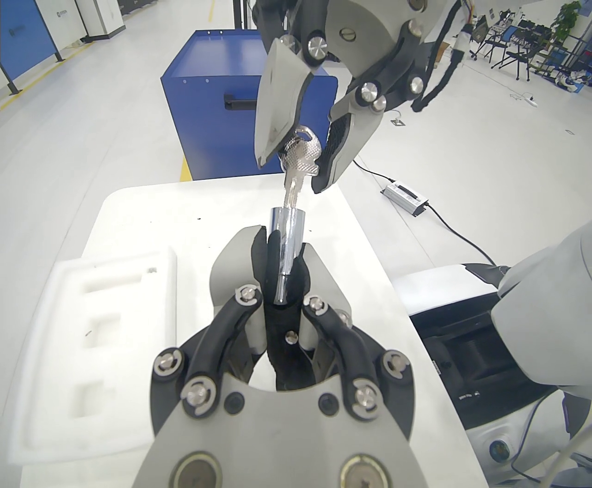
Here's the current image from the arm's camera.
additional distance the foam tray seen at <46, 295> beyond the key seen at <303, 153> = 22.3 centimeters
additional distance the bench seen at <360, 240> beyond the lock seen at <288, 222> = 37.7 centimeters
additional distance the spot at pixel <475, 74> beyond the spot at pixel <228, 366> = 354.4 centimeters
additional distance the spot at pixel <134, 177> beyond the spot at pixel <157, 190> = 93.0 centimeters
